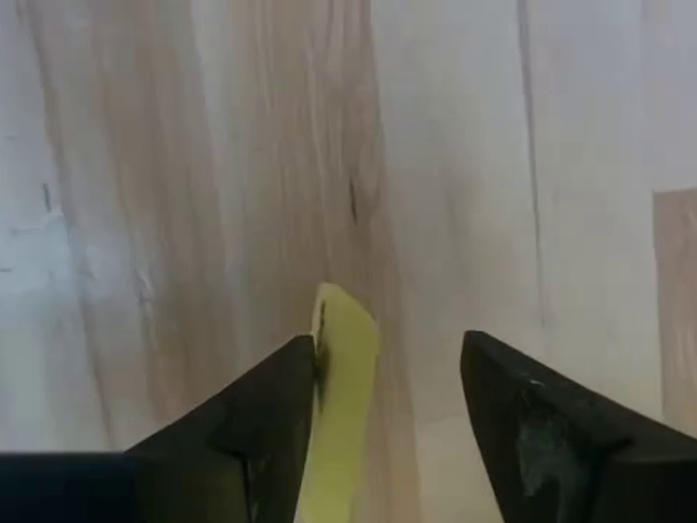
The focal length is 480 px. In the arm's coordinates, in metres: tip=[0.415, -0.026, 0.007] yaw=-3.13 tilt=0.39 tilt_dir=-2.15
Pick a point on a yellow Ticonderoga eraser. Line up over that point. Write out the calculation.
Yellow Ticonderoga eraser: at (344, 325)
Where the gripper would land: (374, 341)
Error right in the picture: about -0.009 m
Error up in the picture: about 0.005 m
Picture right, in the arm's axes = (cos(yaw), sin(yaw)) = (cos(-3.13), sin(-3.13)) = (-1.000, -0.012)
Picture up, in the arm's axes = (-sin(yaw), cos(yaw)) = (0.012, -1.000)
Move = error right * picture right + error up * picture up = -0.009 * (-1.000, -0.012) + 0.005 * (0.012, -1.000) = (0.009, -0.005) m
Target = tip + move = (0.415, -0.026) + (0.009, -0.005) = (0.424, -0.031) m
Length of the move = sqrt(0.009^2 + (-0.005)^2) = 0.010 m
Already lined up (within 0.02 m)? 0.010 < 0.02, so yes
